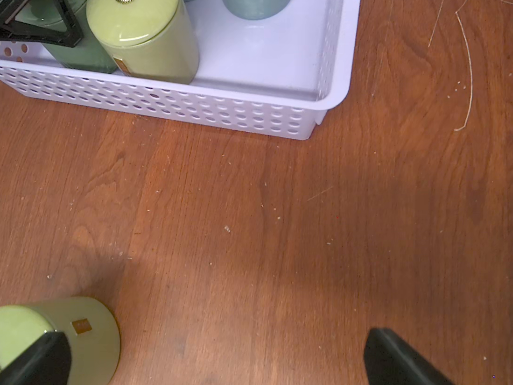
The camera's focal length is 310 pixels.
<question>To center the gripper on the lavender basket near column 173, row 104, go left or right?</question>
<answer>left</answer>
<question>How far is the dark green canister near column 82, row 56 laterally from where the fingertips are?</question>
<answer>13.6cm to the left</answer>
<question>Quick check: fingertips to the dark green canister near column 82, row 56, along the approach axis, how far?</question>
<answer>25.8cm</answer>
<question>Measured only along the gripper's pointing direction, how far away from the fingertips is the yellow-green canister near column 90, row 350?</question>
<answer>8.3cm</answer>
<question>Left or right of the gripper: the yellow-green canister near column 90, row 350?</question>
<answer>left</answer>
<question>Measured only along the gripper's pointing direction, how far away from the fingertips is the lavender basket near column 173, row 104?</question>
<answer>20.2cm</answer>
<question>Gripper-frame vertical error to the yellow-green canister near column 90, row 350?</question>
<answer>11.7cm down</answer>
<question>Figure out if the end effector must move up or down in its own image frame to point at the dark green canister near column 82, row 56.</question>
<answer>up</answer>
